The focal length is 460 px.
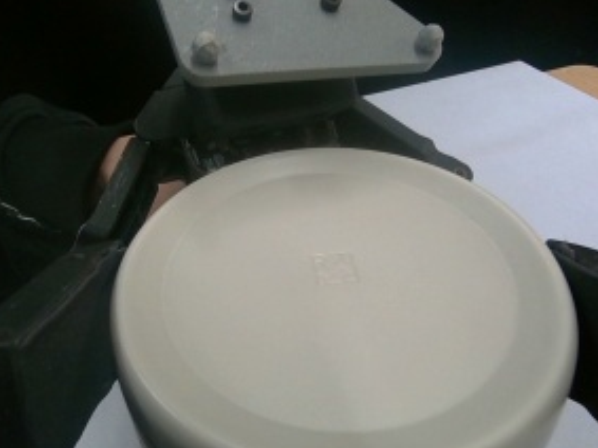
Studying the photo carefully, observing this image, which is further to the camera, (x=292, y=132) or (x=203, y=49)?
(x=292, y=132)

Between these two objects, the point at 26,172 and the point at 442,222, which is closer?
the point at 442,222

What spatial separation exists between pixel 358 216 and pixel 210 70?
0.043 meters

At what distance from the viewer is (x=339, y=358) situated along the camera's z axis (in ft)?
0.224

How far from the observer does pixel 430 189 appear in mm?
95

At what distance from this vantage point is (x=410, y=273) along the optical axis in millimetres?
80

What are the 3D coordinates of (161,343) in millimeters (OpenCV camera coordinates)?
(-21, 18, 70)

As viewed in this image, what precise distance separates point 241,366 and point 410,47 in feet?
0.268

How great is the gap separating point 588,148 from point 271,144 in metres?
0.375

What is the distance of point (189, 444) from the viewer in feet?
0.196

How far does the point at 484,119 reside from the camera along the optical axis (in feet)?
1.518

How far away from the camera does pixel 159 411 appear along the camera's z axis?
0.063 metres

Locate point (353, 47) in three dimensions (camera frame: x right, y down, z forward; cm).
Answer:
(1.2, -4.0, 10.4)

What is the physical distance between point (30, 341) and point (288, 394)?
0.116 feet

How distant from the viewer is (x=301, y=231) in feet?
0.284

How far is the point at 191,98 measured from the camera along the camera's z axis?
5.15 inches

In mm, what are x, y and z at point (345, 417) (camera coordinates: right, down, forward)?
(6, 26, 62)

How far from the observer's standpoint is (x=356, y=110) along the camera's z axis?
15.4cm

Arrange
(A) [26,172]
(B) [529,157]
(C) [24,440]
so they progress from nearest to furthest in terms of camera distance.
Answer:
(C) [24,440], (A) [26,172], (B) [529,157]

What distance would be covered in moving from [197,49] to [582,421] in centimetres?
24.5

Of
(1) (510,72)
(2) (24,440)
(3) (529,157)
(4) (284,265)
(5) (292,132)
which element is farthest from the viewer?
(1) (510,72)

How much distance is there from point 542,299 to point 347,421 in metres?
0.039

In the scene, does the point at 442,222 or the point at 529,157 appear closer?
the point at 442,222
